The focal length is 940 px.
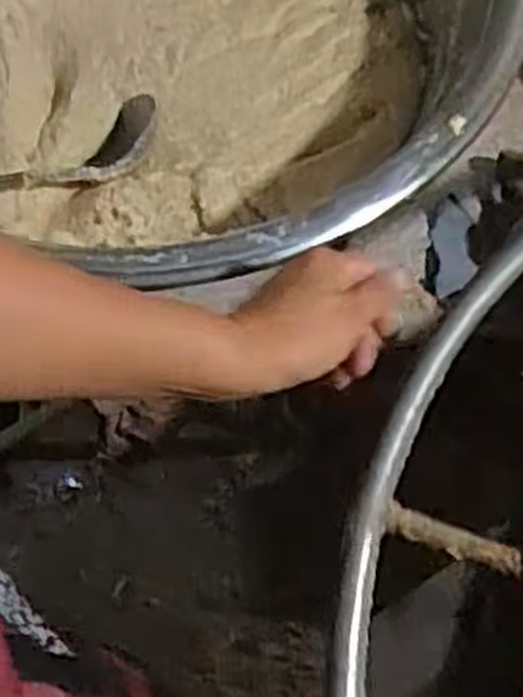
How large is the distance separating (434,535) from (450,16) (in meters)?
0.474

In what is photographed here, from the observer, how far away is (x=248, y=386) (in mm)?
497

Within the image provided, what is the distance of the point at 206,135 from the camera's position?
0.806 metres

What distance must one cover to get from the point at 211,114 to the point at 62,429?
29.01 inches

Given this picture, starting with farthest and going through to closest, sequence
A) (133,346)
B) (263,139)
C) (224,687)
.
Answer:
(224,687) > (263,139) > (133,346)

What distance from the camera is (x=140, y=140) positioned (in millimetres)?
770

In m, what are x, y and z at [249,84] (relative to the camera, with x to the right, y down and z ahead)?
(-0.011, -0.234, 0.817)

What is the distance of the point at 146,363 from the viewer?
46.7 cm

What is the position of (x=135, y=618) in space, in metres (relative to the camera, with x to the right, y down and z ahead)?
(-0.175, 0.367, 1.323)

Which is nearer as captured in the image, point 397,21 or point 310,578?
point 397,21

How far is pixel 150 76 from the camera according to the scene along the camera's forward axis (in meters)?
0.823

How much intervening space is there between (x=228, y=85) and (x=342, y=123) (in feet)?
0.382

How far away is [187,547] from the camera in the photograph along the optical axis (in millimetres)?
1373

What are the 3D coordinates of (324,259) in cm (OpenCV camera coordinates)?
(3.5, -5.2, 54.0)

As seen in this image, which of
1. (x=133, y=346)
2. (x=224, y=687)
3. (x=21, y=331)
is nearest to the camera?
(x=21, y=331)

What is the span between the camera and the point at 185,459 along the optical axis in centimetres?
140.7

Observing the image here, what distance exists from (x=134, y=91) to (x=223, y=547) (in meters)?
0.753

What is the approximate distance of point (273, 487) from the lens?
1383mm

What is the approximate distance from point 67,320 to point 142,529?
0.988 m

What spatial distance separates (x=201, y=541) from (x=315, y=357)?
36.12 inches

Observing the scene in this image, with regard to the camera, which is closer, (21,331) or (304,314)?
(21,331)

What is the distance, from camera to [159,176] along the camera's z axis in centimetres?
77.0
